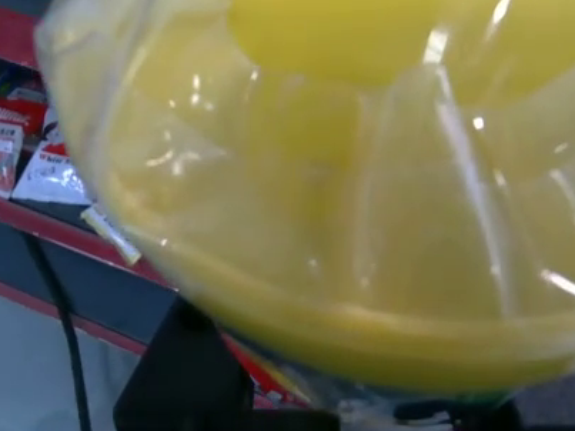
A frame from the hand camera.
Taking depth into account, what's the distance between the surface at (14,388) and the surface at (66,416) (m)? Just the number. 0.141
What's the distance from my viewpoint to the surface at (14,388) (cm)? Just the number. 110.3
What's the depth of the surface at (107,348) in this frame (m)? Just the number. 1.131
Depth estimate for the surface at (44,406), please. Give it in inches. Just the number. 42.7
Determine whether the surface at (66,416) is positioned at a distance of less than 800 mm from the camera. no
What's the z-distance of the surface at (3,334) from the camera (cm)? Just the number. 115.8
